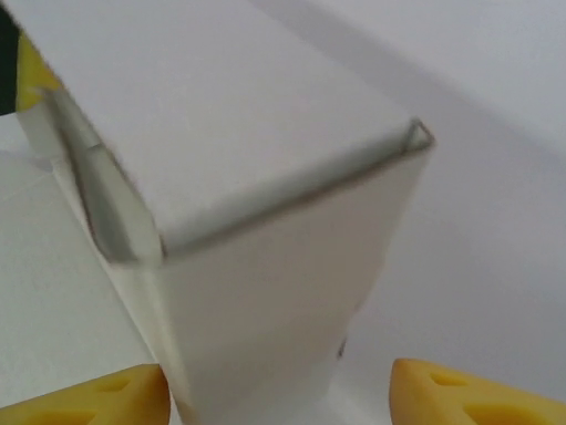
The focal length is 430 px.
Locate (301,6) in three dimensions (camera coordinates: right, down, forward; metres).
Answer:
(0.010, -0.114, 0.240)

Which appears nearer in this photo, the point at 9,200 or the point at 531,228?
the point at 531,228

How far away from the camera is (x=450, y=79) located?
215mm

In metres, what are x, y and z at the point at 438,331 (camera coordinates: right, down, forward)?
(0.064, 0.049, 0.178)

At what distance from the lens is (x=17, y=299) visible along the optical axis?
0.672 ft

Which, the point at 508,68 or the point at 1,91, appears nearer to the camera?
the point at 1,91

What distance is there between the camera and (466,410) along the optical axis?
0.231 ft

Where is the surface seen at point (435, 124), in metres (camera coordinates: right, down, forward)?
(0.073, -0.042, 0.208)

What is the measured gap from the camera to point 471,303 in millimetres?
180

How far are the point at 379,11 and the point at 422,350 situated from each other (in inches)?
6.83

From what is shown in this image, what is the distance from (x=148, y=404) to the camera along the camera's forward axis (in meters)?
0.080

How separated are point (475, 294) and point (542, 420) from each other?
0.122 m

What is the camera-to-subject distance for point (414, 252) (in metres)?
0.190

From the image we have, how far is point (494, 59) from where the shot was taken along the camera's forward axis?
21.5 cm

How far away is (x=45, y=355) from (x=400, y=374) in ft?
0.571

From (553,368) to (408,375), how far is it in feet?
0.405

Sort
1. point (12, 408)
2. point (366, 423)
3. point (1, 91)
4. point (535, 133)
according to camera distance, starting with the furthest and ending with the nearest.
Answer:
point (535, 133) → point (366, 423) → point (1, 91) → point (12, 408)

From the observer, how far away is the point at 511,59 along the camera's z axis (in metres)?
0.214

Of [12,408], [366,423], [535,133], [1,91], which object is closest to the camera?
[12,408]

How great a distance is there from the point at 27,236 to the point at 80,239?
0.097 ft

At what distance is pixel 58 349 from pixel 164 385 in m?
0.134

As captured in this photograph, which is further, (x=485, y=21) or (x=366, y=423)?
(x=485, y=21)

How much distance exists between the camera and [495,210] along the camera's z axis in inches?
7.53
